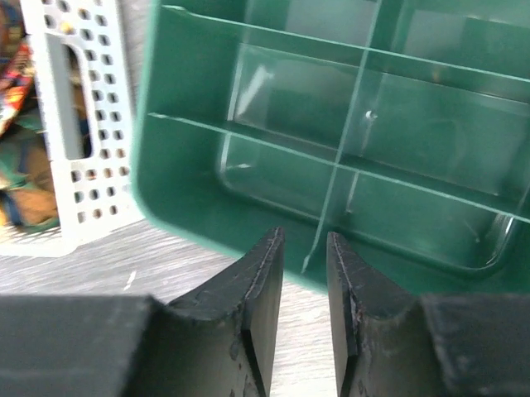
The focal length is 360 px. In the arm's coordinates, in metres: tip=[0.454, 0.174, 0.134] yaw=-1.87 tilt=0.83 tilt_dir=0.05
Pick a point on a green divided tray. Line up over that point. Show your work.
Green divided tray: pixel (433, 127)
Where the gripper would land: (362, 206)
Gap right in the picture ≈ 0.047 m
Gap up in the picture ≈ 0.054 m
Picture right, in the arm's axes = (cos(yaw), sin(yaw)) = (cos(-1.87), sin(-1.87)) = (-0.295, -0.956)
Picture up, in the arm's axes = (-sin(yaw), cos(yaw)) = (0.956, -0.295)
Move = gap right × picture right + gap up × picture up = 0.047 × (-0.295, -0.956) + 0.054 × (0.956, -0.295) = (0.038, -0.061) m
New position = tip + move = (0.454, 0.174) + (0.038, -0.061) = (0.492, 0.113) m
Length of the move = √(0.038² + (-0.061)²) = 0.072 m
Already lined up (within 0.02 m)? 0.072 ≥ 0.02, so no
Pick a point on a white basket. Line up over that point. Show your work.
White basket: pixel (79, 24)
Where the gripper would land: (362, 206)
Gap right in the picture ≈ -0.194 m
Gap up in the picture ≈ 0.130 m
Picture right, in the arm's axes = (cos(yaw), sin(yaw)) = (cos(-1.87), sin(-1.87)) = (-0.295, -0.956)
Picture up, in the arm's axes = (-sin(yaw), cos(yaw)) = (0.956, -0.295)
Move = gap right × picture right + gap up × picture up = -0.194 × (-0.295, -0.956) + 0.130 × (0.956, -0.295) = (0.182, 0.147) m
New position = tip + move = (0.454, 0.174) + (0.182, 0.147) = (0.636, 0.321) m
Length of the move = √(0.182² + 0.147²) = 0.234 m
Already lined up (within 0.02 m)? 0.234 ≥ 0.02, so no
